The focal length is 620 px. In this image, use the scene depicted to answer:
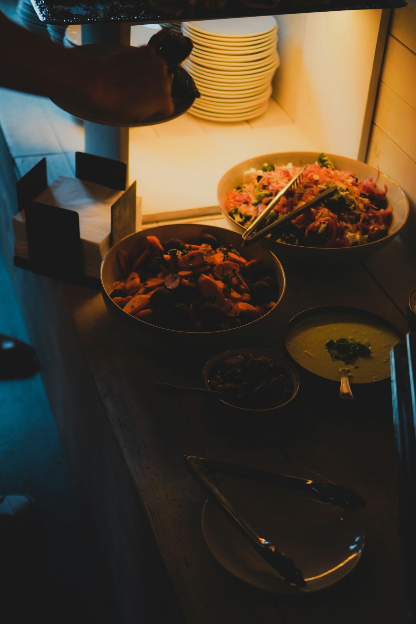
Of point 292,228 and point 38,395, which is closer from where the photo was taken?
point 292,228

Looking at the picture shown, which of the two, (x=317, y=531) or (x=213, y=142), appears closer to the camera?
(x=317, y=531)

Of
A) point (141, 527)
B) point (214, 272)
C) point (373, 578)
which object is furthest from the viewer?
point (214, 272)

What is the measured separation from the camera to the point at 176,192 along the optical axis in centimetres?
177

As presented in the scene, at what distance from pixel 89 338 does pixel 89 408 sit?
17 centimetres

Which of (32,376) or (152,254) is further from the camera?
(32,376)

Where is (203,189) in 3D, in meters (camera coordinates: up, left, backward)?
(0.35, 0.01, -1.78)

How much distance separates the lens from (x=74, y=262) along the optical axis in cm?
142

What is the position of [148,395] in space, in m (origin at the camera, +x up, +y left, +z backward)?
(-0.16, 0.11, -1.19)

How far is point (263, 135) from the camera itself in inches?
79.4

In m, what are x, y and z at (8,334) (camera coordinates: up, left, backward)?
(-0.08, 0.75, -2.32)

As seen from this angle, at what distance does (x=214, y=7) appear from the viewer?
4.09 ft

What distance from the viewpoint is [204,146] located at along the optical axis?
1958 millimetres

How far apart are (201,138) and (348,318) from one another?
3.23 ft

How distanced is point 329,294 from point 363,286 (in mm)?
92

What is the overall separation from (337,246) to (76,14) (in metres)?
0.73

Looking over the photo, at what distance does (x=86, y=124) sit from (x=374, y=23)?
0.79m

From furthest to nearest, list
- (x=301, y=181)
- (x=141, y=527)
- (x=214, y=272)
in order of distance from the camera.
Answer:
(x=301, y=181) → (x=214, y=272) → (x=141, y=527)

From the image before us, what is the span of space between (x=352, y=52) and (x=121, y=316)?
3.37ft

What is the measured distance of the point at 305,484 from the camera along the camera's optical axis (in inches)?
37.5

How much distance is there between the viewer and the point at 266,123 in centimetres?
208

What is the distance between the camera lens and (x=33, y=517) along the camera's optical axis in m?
1.75

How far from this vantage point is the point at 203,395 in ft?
3.88
